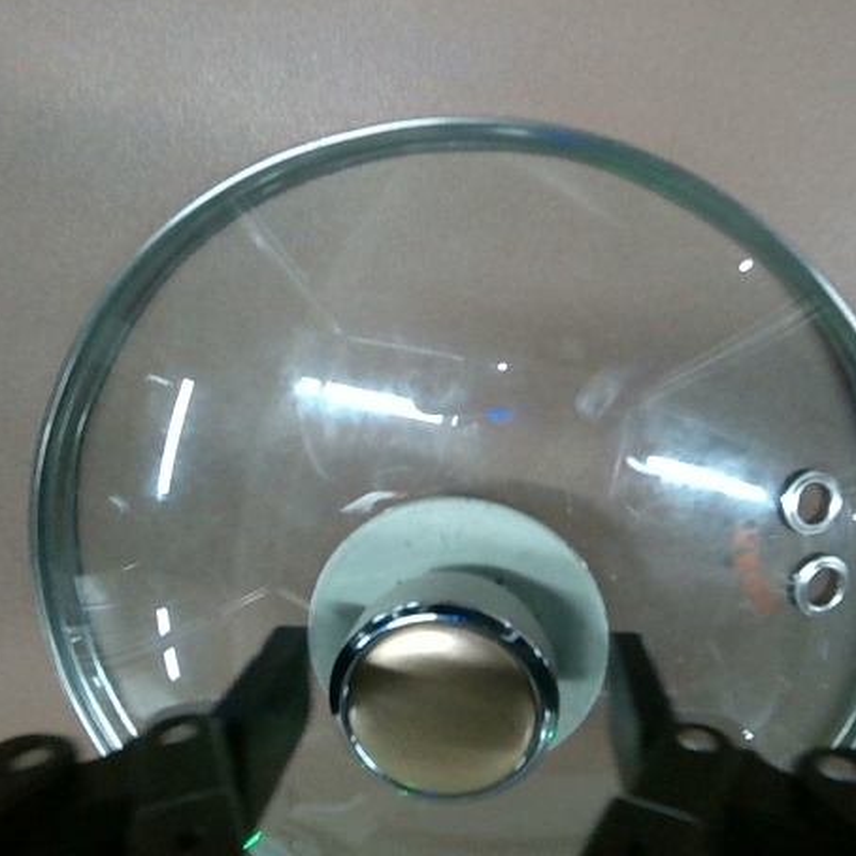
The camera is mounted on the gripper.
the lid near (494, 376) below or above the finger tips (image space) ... above
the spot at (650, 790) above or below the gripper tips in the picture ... below
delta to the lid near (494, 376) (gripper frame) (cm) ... right: 0.8 / up: 6.9 / forward: 3.4
